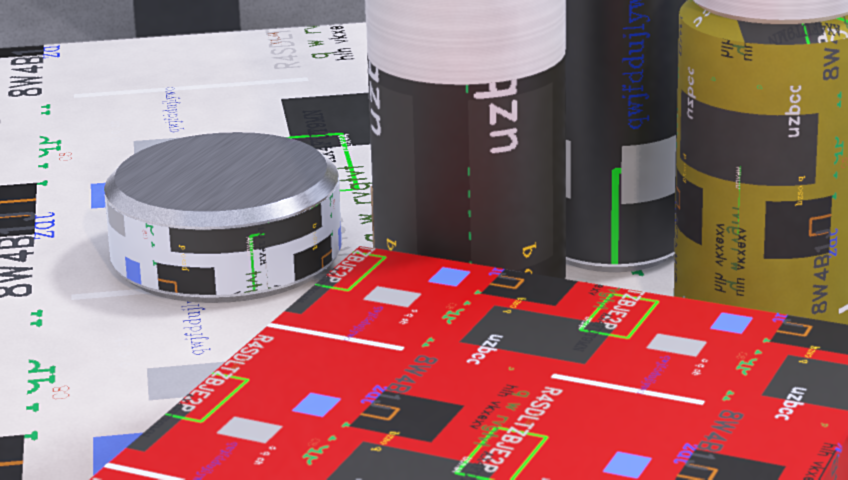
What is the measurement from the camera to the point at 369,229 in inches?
33.09

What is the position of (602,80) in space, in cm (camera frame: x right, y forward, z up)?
(6.2, 76.6, 5.5)

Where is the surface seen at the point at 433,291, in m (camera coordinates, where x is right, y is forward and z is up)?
(0.003, 0.638, -0.015)

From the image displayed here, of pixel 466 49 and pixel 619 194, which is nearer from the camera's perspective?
pixel 466 49

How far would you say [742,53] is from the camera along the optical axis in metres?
0.66

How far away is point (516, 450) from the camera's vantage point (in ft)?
1.81

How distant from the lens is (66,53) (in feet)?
3.41

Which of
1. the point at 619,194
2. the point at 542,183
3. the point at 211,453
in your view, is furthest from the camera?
the point at 619,194

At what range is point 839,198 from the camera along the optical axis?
2.242ft

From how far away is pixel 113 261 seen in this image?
0.80m

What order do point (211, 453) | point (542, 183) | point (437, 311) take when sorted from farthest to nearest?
point (542, 183)
point (437, 311)
point (211, 453)

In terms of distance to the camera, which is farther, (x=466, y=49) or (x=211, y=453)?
(x=466, y=49)

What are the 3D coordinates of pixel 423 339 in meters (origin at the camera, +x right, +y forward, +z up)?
(0.000, 0.610, -0.027)

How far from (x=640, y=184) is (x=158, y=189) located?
6.72 inches

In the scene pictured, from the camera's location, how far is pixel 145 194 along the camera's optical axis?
786 mm

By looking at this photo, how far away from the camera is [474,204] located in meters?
0.66

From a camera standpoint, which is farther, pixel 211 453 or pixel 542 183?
pixel 542 183

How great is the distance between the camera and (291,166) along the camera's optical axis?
2.647 ft

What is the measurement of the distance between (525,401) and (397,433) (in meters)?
0.04

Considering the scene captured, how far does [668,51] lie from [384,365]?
0.720 ft

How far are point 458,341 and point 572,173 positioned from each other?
7.45 inches

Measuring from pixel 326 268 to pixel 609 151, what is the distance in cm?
11.3

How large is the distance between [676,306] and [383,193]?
0.10 meters
